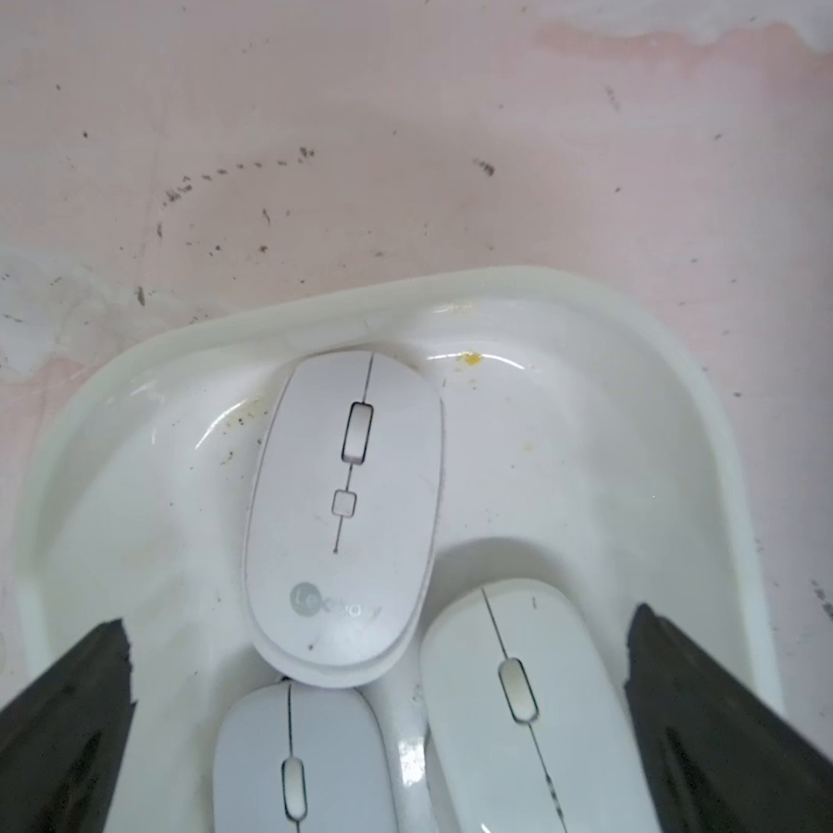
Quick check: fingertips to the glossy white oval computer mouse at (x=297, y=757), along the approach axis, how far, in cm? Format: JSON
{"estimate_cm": 2.7}

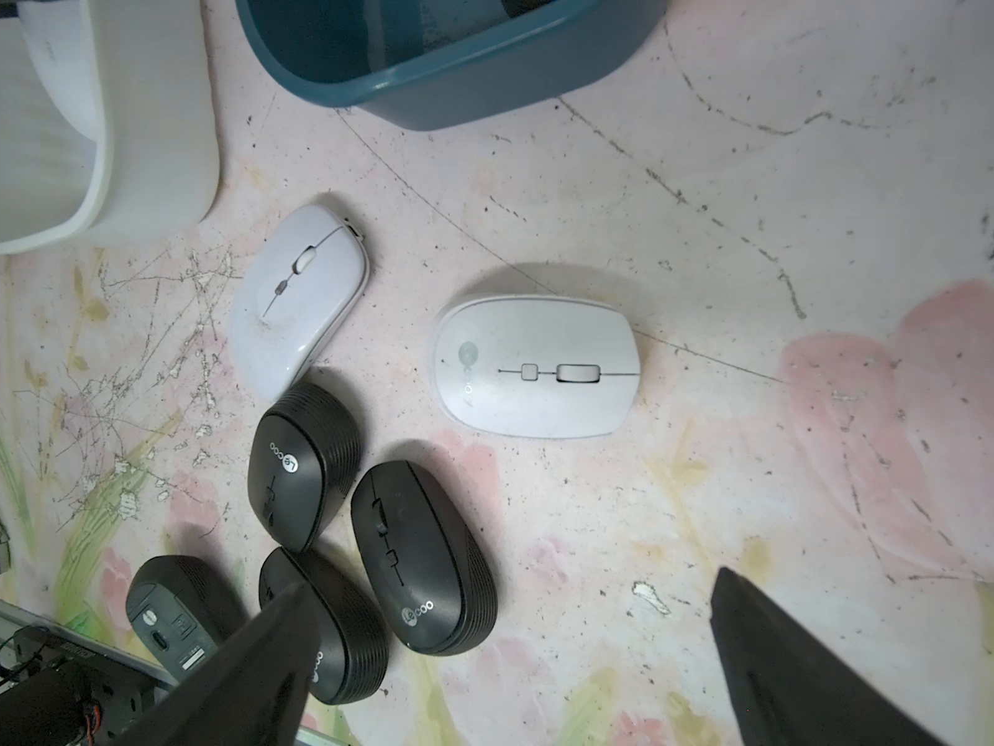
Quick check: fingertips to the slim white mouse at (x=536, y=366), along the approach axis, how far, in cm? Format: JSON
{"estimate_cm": 8.7}

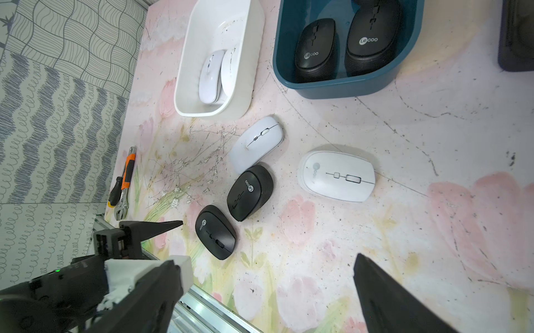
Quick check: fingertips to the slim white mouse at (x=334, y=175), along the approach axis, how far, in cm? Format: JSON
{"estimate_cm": 14.2}

